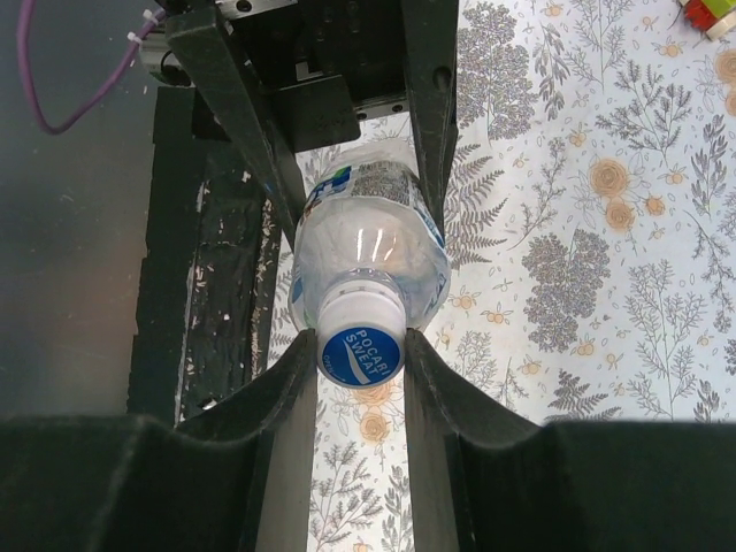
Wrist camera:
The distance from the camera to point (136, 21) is 494 mm.
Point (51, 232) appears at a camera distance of 478 mm.
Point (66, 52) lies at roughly 493 mm from the camera.
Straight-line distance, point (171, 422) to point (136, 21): 437 mm.
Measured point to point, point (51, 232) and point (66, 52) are 202 mm apart.
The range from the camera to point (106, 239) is 476 mm.
